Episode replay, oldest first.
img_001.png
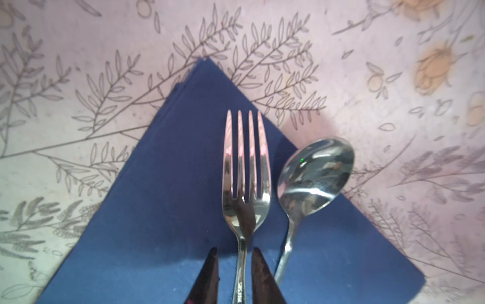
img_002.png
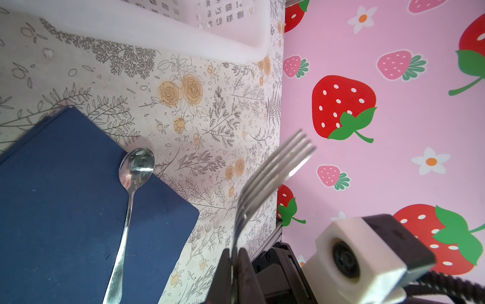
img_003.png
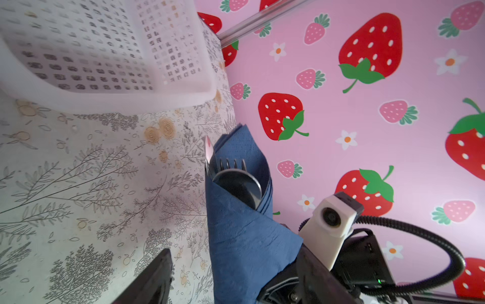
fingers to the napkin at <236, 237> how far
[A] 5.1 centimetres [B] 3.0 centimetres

[B]

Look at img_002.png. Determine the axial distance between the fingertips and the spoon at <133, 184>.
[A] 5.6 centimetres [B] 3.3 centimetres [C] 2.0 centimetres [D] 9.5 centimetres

[D]

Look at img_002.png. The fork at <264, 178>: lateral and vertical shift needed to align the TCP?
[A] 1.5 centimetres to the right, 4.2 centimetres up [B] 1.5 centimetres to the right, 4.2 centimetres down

[A]

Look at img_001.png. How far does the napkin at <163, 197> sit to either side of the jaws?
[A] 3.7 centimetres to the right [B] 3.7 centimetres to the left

[B]

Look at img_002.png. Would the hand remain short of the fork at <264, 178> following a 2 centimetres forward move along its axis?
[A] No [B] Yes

[A]

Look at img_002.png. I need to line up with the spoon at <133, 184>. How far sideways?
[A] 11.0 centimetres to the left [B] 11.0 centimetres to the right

[A]

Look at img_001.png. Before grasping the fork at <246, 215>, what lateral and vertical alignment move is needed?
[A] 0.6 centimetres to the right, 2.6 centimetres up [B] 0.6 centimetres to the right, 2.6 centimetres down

[A]

